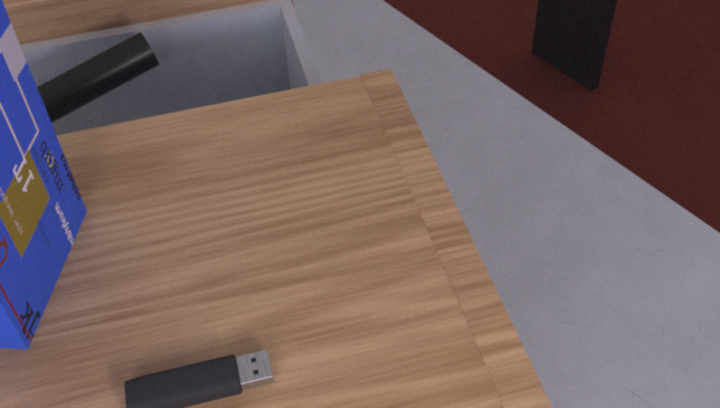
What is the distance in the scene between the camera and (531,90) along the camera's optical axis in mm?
2362

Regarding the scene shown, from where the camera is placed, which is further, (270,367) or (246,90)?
(246,90)

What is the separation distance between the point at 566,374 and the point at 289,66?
352mm

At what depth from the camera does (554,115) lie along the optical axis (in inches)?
90.09

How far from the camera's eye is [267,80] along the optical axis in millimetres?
600

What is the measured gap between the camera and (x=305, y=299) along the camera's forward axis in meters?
0.335

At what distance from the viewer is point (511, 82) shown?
2.391m

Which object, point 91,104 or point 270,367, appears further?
point 91,104

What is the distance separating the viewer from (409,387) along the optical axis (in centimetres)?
30.6

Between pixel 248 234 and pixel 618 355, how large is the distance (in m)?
0.468

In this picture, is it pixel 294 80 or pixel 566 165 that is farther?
pixel 566 165

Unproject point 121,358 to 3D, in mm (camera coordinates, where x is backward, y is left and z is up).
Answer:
(-319, 90, -58)

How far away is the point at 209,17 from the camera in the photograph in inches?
21.75

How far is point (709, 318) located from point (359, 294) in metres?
0.519

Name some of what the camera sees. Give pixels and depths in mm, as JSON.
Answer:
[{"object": "plug", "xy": [199, 382], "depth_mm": 300}]

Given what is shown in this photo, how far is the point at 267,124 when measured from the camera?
16.03 inches

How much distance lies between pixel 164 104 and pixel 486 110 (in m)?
0.454

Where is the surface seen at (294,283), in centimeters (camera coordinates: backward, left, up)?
(-34.0, 2.7, -3.2)
